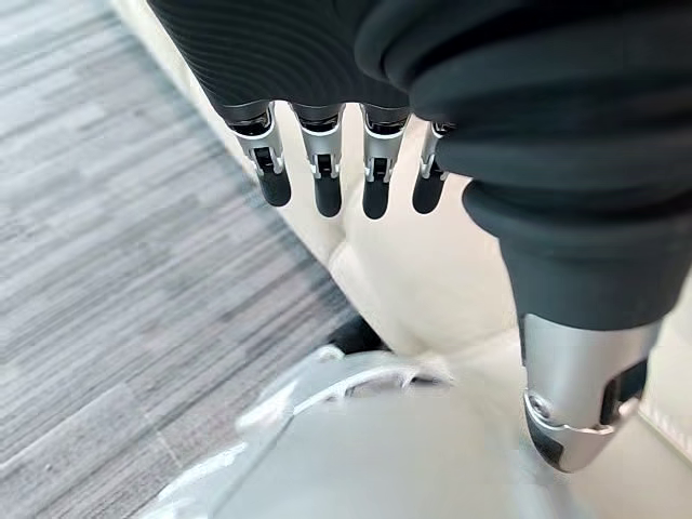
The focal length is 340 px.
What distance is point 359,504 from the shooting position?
14.9cm

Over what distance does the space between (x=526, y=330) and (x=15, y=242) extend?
82.9 centimetres

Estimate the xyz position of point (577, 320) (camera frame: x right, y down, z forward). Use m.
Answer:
(0.045, 0.008, 0.067)

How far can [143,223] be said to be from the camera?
652 millimetres

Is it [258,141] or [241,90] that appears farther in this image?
[258,141]

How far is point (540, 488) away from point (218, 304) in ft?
1.896

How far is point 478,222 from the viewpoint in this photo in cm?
6.9

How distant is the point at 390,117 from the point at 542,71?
3.31 inches

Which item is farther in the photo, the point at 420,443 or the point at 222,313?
the point at 222,313

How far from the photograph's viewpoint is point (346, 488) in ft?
0.522

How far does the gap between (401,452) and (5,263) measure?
0.757 meters

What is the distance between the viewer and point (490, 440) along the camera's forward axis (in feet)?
0.572

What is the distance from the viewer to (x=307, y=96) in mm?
82

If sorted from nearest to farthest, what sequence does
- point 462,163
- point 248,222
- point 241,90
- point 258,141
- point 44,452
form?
point 462,163
point 241,90
point 258,141
point 44,452
point 248,222

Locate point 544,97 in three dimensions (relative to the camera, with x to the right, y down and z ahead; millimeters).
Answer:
(26, -24, 46)

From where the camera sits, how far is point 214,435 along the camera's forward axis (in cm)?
54.9

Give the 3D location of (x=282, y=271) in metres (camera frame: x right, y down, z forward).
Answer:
(-0.139, -0.013, 0.665)

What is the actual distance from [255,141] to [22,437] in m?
0.656

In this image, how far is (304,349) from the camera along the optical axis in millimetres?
623

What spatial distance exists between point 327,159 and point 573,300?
12.4 centimetres

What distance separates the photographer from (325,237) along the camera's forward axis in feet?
1.729

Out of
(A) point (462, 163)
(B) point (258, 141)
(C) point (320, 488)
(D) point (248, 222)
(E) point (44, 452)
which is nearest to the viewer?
(A) point (462, 163)

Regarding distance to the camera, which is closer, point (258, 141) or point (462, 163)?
point (462, 163)
